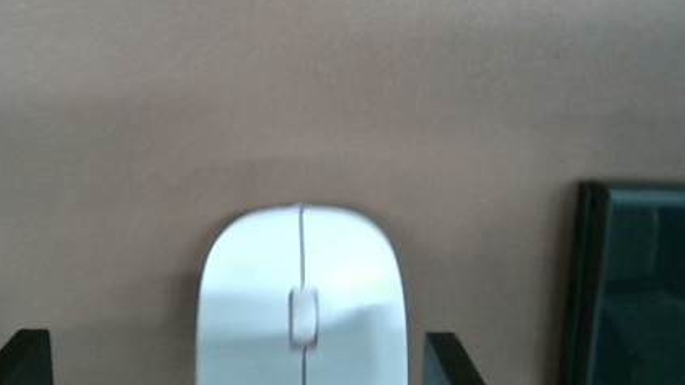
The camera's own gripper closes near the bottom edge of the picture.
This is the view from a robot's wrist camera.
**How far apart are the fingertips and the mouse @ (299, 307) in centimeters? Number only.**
2.3

